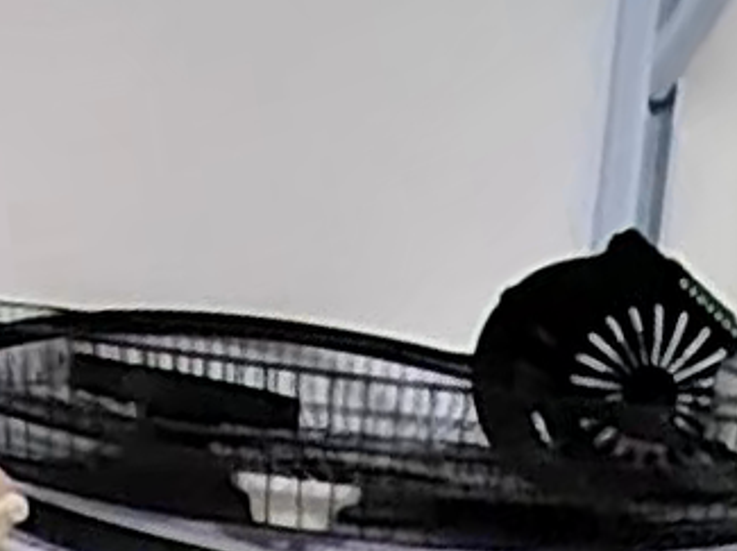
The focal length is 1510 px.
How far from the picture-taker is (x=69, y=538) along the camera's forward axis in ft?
2.038

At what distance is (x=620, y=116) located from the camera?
4.224 ft

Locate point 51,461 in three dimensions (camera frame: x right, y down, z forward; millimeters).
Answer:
(-155, 91, 728)

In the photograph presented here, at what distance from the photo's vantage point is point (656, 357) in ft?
2.836

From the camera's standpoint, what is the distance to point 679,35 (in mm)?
1275

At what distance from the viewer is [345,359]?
1098 mm

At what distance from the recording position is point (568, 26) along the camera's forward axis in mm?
1410

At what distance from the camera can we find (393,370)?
108.8 cm

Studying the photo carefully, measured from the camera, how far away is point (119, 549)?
621 mm

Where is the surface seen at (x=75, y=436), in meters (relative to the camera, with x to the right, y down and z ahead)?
(-0.139, 0.077, 0.711)

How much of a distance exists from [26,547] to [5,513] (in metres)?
0.038

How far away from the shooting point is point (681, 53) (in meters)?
1.300

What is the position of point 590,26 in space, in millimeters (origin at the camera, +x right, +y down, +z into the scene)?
(205, -231, 1413)

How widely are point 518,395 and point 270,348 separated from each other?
0.290 meters
